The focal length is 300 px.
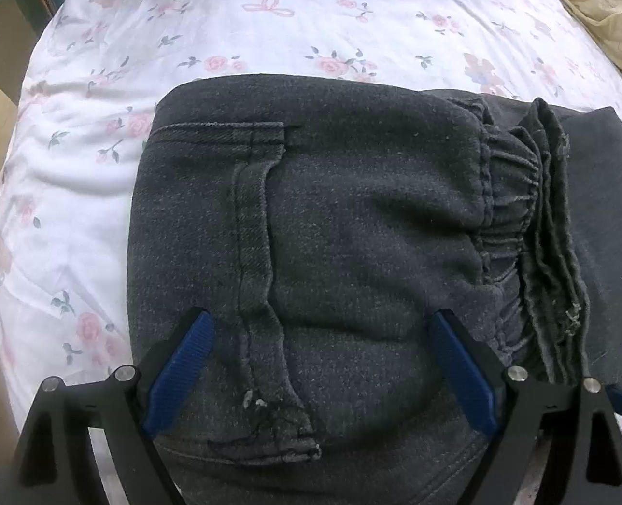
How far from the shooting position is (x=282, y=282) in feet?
0.34

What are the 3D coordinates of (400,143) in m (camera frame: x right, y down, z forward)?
(0.036, -0.043, 0.110)

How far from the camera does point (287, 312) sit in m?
0.10

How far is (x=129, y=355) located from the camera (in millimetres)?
129

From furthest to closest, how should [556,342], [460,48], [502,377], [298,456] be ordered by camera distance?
1. [460,48]
2. [556,342]
3. [298,456]
4. [502,377]

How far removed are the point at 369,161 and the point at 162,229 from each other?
8.7 cm

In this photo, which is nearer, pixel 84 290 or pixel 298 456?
pixel 298 456

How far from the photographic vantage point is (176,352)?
0.259 ft

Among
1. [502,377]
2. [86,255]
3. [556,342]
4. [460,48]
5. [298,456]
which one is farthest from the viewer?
[460,48]

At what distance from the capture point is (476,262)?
0.11 metres

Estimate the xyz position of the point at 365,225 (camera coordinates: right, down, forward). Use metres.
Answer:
(0.020, -0.010, 0.107)

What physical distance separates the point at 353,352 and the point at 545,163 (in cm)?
13.5

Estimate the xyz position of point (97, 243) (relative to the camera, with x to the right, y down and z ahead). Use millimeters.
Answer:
(-122, -3, 138)

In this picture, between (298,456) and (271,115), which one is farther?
(271,115)

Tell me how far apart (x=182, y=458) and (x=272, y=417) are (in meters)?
0.05

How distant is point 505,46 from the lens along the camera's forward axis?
21.6 cm

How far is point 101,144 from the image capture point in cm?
15.0

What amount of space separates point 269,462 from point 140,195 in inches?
4.87

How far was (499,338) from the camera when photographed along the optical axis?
118 millimetres

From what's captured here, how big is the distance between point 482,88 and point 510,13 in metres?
0.22

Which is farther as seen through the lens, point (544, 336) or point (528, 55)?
point (528, 55)

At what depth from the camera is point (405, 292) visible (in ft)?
0.35

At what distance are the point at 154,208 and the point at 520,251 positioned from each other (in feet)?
0.57
